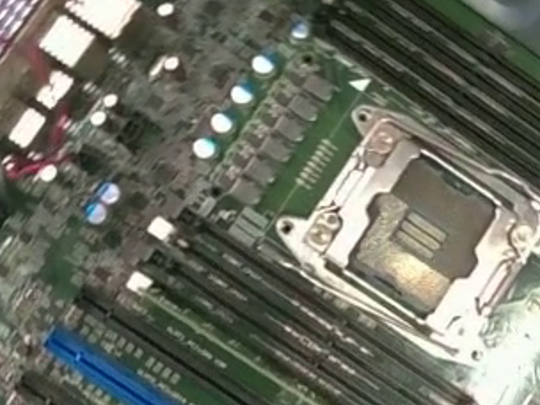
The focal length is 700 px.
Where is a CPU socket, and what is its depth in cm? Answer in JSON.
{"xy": [423, 235], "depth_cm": 29.3}
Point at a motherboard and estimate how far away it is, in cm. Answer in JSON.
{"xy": [324, 235], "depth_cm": 28.7}
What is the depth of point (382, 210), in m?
0.291
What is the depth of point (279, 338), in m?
0.284
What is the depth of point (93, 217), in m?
0.278
